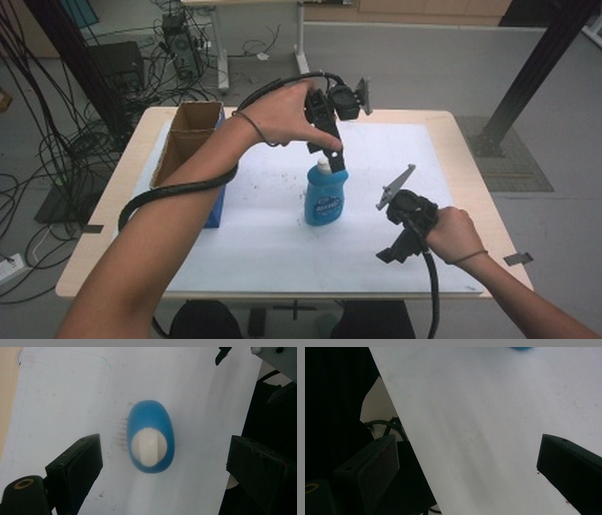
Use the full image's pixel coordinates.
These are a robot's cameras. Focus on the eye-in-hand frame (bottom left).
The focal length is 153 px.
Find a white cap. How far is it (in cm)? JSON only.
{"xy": [149, 445], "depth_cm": 13.1}
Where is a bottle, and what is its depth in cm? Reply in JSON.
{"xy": [152, 435], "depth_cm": 13.4}
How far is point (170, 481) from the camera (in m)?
0.327
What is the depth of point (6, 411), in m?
0.356
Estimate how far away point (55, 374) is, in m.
0.334
